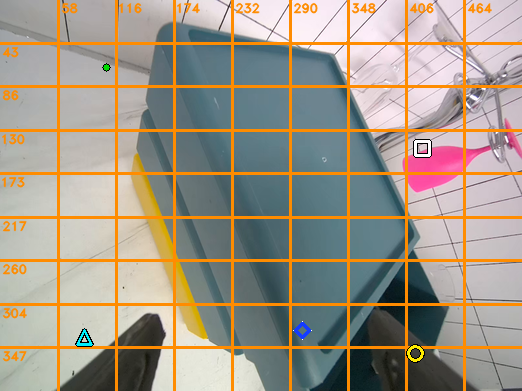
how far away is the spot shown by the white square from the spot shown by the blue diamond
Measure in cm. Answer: 78.1 centimetres
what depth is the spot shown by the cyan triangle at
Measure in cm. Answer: 22.3 centimetres
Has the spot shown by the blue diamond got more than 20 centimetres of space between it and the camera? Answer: no
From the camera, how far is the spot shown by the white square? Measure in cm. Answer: 69.5 centimetres
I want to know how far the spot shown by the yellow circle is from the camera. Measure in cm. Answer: 6.9 centimetres
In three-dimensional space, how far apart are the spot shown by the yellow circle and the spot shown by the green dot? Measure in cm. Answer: 43.1 centimetres
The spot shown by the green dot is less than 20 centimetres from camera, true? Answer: no
